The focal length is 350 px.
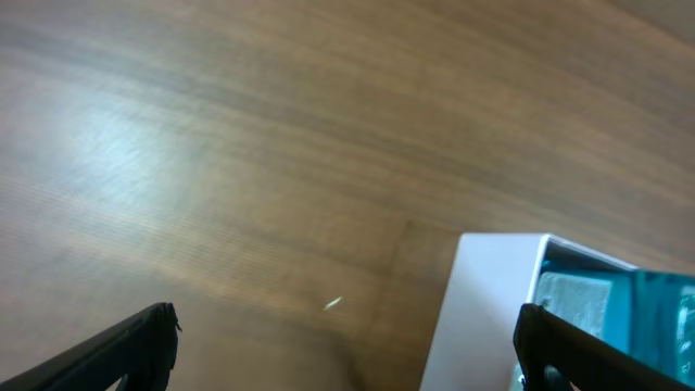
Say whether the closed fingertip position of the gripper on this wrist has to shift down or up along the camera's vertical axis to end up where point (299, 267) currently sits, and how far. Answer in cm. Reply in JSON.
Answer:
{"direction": "down", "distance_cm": 2.0}

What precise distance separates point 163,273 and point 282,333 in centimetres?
9.5

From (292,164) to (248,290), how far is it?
0.328 feet

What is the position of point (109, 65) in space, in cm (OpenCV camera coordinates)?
(-17.4, -9.5, 25.4)

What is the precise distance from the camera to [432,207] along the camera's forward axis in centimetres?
29.7

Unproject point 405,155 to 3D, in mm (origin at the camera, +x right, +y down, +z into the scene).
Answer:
(49, -34, 297)

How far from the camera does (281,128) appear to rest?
0.28m

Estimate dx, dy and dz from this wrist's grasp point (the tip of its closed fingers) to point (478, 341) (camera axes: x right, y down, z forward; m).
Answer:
(0.088, 0.064, 0.139)

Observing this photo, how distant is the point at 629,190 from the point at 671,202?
0.05m

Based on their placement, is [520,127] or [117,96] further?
[520,127]

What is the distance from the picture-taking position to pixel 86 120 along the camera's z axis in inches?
9.72

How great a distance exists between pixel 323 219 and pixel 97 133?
0.17 meters

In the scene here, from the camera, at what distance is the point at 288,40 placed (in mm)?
286

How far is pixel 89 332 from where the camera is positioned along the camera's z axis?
23.2 centimetres

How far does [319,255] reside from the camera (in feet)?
0.89

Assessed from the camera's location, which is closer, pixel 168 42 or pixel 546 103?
pixel 168 42

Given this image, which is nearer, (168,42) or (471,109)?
(168,42)

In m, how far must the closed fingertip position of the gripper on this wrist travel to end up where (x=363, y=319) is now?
0.19

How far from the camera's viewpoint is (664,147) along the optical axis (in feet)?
1.19

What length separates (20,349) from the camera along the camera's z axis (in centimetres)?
22.3

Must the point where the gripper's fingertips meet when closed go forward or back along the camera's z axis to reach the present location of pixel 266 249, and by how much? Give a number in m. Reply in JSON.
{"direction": "forward", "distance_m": 0.168}

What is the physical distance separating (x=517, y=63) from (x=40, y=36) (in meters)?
0.39

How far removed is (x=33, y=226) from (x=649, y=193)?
1.731ft

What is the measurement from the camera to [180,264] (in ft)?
0.82

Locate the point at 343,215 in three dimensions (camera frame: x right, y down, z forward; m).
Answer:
(-0.003, 0.015, 0.279)
